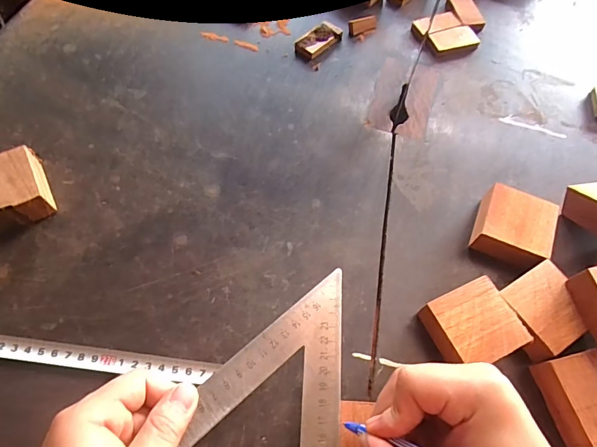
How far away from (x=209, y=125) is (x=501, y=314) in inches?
12.23

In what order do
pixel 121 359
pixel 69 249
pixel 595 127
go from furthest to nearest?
pixel 595 127 > pixel 69 249 > pixel 121 359

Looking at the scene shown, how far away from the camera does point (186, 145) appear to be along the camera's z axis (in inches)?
15.22

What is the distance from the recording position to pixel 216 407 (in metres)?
0.251

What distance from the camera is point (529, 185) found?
0.377 metres

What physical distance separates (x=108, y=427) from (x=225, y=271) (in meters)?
0.138

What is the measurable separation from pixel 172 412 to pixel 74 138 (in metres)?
0.281

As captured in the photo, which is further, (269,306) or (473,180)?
(473,180)

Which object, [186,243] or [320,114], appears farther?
[320,114]

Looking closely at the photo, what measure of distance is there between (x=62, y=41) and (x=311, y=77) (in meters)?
0.281

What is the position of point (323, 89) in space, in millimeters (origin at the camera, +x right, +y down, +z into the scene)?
(27, -143, 426)

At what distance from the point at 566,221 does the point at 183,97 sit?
389mm

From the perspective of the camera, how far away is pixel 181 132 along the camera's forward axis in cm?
39.4

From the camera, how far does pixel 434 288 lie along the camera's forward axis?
327 mm

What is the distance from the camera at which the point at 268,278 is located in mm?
326

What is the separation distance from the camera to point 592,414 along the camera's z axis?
0.856ft

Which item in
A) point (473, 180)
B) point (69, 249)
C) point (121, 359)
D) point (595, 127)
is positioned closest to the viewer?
point (121, 359)

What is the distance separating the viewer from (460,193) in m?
0.373

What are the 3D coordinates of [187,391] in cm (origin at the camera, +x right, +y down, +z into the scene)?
(-6.9, 10.5, 24.8)

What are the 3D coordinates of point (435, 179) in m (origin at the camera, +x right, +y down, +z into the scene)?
(0.131, -0.042, 0.380)

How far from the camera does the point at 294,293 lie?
32.1 centimetres

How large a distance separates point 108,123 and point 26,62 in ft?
0.430
